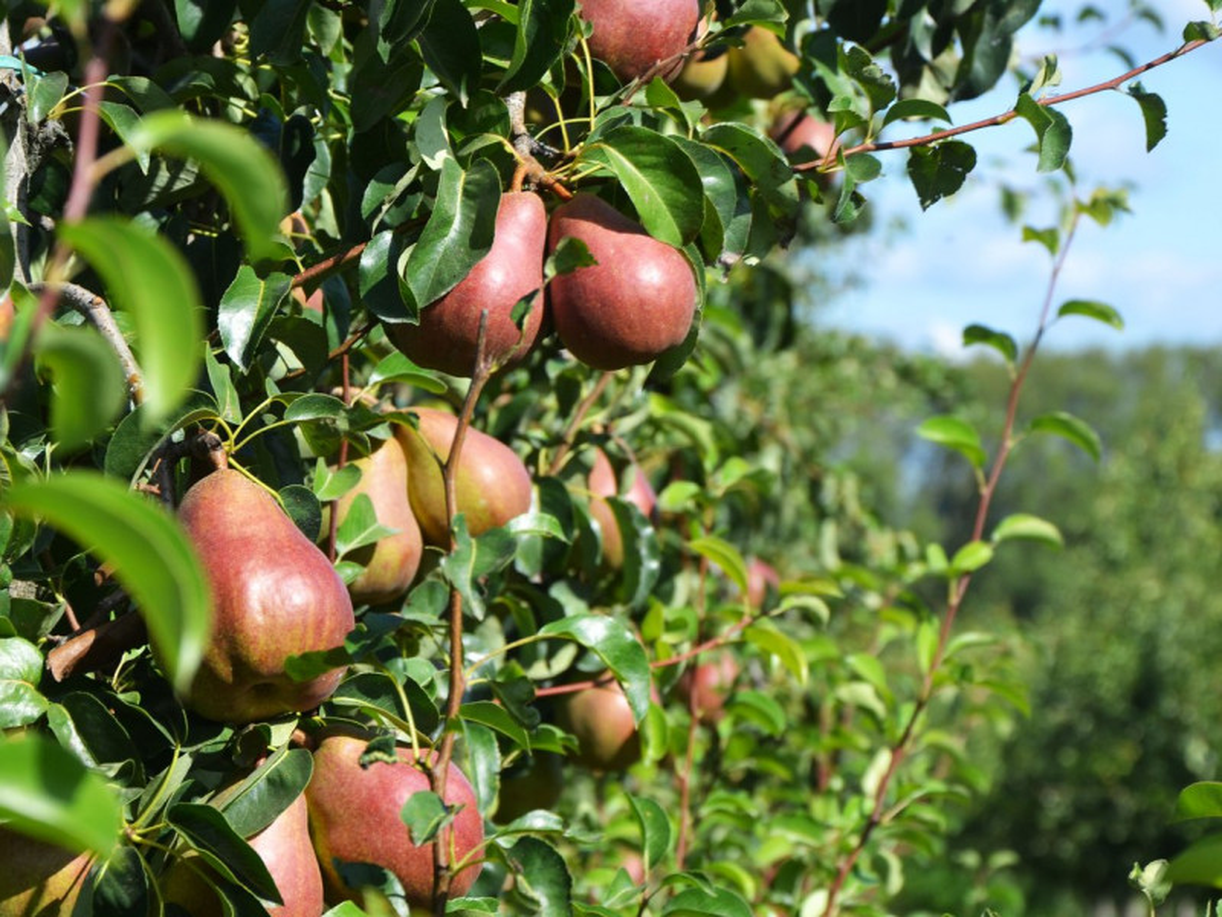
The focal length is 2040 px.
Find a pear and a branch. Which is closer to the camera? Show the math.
Pear: pixel (258, 604), depth ≈ 82.0 cm
Branch: pixel (1013, 112), depth ≈ 98.3 cm
Comparison: 82.0 < 98.3
Closer: pear
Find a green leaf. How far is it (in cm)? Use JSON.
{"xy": [225, 171], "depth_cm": 58.9}
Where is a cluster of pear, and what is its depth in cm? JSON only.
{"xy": [575, 298], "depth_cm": 91.2}
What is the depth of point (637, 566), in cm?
124.4
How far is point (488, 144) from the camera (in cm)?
90.7
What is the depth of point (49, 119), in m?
0.94
